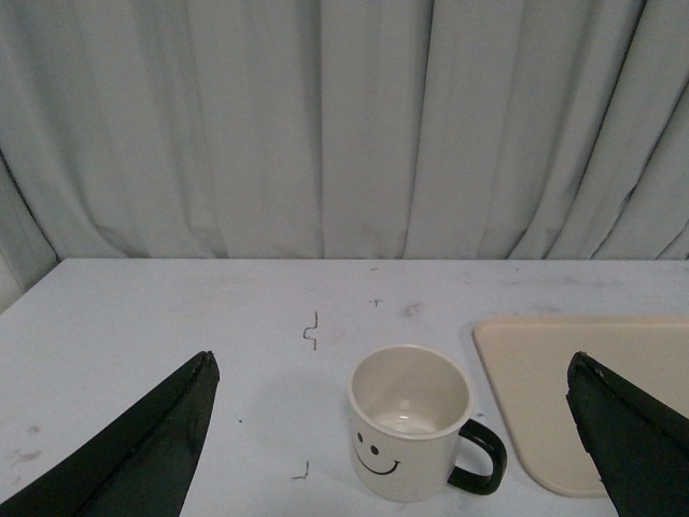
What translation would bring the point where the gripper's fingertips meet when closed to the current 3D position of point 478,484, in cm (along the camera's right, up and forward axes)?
(9.1, -14.1, 21.5)

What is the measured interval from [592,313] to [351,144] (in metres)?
0.366

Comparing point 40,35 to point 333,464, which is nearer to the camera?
point 333,464

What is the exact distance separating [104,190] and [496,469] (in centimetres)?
55.7

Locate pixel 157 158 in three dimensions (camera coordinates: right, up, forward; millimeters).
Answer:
(-228, 130, 523)

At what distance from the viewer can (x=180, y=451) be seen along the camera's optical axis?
0.271ft

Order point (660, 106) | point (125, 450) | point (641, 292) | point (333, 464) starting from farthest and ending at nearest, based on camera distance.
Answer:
point (641, 292), point (660, 106), point (333, 464), point (125, 450)

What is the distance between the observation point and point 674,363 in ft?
1.493

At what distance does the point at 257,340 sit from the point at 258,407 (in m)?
0.098

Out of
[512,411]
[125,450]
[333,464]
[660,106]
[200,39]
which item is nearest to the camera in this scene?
[125,450]

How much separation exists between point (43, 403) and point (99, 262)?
0.284 meters

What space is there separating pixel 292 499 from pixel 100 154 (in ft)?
1.515

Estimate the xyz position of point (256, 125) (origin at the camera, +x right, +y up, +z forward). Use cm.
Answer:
(-10.2, 16.3, 50.1)

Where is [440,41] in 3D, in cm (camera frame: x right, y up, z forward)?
(10.1, 23.4, 44.7)

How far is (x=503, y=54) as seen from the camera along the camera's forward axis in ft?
1.500

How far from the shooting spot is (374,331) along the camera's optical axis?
503 mm

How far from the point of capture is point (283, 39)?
45.2 cm

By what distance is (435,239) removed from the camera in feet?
1.989

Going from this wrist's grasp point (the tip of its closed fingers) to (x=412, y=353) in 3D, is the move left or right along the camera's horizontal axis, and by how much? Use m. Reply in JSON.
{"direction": "right", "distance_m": 0.048}

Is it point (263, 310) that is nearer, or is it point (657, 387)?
point (657, 387)

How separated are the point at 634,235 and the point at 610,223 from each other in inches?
1.97

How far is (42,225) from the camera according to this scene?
1.974 feet

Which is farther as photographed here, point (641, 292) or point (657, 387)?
point (641, 292)

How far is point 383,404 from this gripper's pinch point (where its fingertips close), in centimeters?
30.2

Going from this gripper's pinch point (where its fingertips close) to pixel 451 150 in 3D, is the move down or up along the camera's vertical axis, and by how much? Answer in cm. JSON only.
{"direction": "up", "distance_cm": 16.0}

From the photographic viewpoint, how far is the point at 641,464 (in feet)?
0.257

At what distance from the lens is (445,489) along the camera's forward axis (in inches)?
13.30
